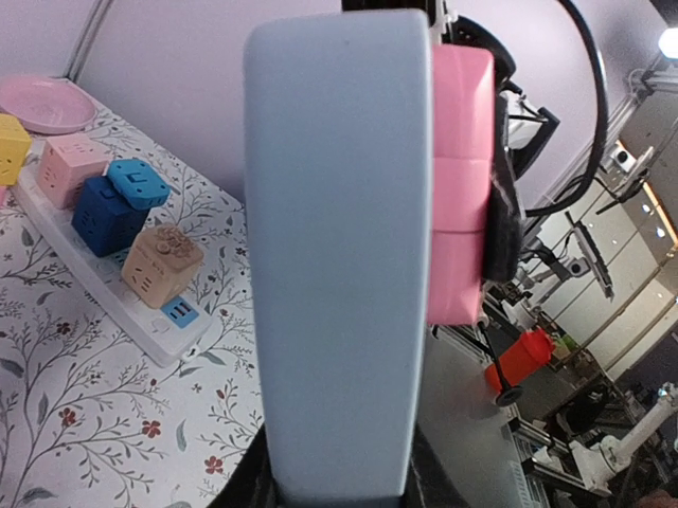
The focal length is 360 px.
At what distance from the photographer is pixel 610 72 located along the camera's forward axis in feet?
1.751

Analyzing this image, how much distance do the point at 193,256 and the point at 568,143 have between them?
2.307 ft

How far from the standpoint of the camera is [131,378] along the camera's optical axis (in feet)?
0.915

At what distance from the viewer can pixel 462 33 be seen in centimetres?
18.3

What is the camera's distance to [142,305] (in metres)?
0.315

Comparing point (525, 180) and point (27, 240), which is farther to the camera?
point (525, 180)

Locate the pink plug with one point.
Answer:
(461,191)

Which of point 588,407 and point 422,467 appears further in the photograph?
point 588,407

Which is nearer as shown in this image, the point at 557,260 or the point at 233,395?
the point at 233,395

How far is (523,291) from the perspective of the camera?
4.063ft

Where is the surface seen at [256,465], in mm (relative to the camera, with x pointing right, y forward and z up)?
(-16, 64, -44)

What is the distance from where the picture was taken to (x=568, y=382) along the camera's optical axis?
4138 mm

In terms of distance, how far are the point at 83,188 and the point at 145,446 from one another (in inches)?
9.84

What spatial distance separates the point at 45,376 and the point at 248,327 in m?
0.253

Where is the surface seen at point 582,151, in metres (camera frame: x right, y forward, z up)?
(0.508, 0.609, 0.201)

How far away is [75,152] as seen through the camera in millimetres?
312

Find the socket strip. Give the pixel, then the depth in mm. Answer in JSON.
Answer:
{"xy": [127, 301], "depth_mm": 305}

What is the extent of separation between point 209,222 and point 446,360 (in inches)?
20.96

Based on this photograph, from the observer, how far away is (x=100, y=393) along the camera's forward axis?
0.246 meters
